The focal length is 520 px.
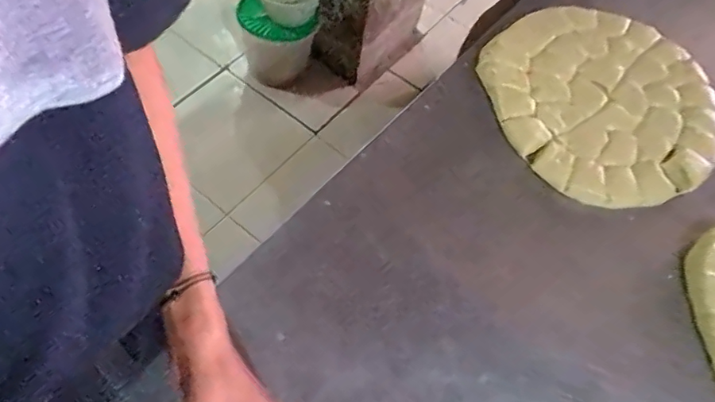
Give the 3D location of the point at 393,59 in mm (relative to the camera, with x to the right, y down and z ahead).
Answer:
(134, -528, 1982)

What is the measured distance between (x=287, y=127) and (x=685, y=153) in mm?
1290

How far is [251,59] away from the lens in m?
1.85

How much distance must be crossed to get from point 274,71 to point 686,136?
137.4 centimetres

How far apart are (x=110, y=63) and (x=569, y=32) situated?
734mm

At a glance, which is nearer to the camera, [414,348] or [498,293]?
[414,348]

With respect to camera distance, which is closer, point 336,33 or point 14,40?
point 14,40

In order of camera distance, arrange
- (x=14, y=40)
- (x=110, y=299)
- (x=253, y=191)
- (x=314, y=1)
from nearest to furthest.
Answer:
(x=14, y=40)
(x=110, y=299)
(x=314, y=1)
(x=253, y=191)

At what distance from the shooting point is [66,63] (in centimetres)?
23.6

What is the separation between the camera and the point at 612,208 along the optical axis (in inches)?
26.47

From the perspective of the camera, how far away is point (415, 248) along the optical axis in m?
0.64

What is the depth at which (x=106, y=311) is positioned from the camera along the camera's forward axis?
316 mm

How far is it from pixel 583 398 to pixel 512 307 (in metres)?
0.12

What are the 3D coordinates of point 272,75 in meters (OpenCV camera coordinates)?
(-0.299, -0.443, 1.850)

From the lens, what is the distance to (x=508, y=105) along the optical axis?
2.338ft

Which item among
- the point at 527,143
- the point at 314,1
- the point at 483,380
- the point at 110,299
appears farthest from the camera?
the point at 314,1

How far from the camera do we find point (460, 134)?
71.5 cm

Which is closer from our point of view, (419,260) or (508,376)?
(508,376)

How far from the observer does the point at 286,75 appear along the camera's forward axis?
72.27 inches

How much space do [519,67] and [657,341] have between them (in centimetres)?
40.0

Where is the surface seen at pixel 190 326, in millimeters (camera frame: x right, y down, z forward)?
(-115, 86, 355)

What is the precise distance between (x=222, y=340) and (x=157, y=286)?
5.9cm

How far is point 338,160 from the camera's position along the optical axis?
1.76 m
